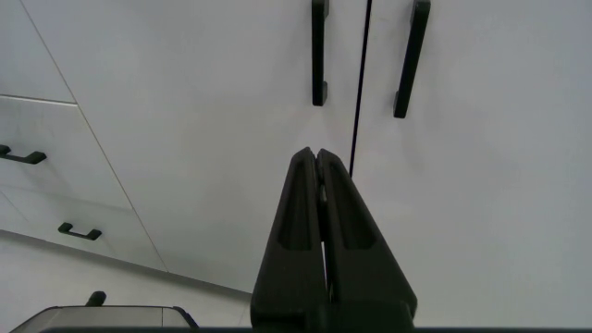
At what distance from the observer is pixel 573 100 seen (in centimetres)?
23.1

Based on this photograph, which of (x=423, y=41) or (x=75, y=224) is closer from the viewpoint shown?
(x=423, y=41)

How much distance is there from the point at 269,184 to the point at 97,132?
10.65 inches

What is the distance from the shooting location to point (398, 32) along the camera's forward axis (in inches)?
9.33

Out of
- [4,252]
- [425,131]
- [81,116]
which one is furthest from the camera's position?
[4,252]

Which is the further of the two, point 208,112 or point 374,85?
point 208,112

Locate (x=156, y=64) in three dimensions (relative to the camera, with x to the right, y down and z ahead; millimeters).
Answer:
(-153, -118, 330)

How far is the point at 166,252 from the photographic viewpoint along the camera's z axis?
24.88 inches

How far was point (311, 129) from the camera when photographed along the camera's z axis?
0.32 m

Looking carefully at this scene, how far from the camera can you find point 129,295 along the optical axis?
29.87 inches

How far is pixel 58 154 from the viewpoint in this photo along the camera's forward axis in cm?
49.9

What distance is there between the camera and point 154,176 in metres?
0.47

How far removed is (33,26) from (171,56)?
0.18 metres

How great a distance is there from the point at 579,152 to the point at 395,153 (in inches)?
6.01

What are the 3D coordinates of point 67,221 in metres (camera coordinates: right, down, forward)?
(-0.520, 0.117, 0.675)

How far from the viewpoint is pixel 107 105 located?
1.298 ft

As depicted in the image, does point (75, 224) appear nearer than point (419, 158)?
No

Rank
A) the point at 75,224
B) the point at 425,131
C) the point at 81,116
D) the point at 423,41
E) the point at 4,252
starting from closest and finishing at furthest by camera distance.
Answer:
the point at 423,41 < the point at 425,131 < the point at 81,116 < the point at 75,224 < the point at 4,252

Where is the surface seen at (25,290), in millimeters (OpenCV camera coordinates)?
(-719, 321, 791)

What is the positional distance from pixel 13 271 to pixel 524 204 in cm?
118.5

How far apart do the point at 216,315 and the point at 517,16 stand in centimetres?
76.2

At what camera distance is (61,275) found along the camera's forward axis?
81.3 centimetres

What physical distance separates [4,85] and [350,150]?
1.643 ft
